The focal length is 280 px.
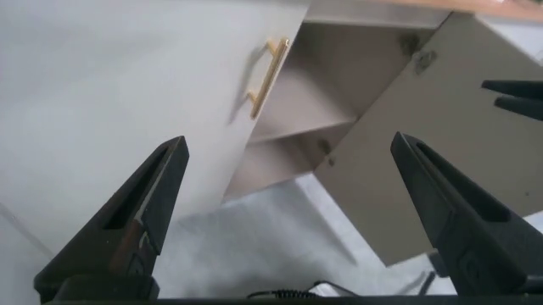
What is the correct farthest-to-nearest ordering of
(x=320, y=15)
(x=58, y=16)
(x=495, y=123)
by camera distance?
(x=495, y=123) → (x=320, y=15) → (x=58, y=16)

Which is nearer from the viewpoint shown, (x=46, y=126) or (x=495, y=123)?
(x=46, y=126)

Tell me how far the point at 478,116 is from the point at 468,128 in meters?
0.032

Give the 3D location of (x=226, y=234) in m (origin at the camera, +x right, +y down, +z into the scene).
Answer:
(-0.140, 0.249, 0.876)

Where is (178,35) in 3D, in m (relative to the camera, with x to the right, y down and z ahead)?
(-0.089, -0.116, 0.267)

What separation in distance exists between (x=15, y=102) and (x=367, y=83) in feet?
2.303

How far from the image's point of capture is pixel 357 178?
847mm

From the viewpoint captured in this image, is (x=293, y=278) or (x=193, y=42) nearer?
(x=193, y=42)

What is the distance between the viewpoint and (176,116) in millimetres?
371

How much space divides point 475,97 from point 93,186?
2.343 ft

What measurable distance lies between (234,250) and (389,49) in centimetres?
70.3

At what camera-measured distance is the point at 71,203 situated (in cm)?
41.8

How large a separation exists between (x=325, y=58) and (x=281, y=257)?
0.642 m

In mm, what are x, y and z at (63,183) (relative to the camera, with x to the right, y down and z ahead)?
(-277, 37, 366)

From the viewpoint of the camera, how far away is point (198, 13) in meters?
0.258

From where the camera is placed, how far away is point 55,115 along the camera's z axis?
10.72 inches

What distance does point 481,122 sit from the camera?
1.860 feet

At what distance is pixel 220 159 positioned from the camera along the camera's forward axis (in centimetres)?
56.2

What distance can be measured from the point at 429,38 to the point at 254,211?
27.53 inches

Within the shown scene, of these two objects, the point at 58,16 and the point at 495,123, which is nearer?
the point at 58,16

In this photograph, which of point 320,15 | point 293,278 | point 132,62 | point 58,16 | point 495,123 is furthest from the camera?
point 293,278

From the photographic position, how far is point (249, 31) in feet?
1.008

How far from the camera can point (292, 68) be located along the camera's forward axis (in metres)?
0.821
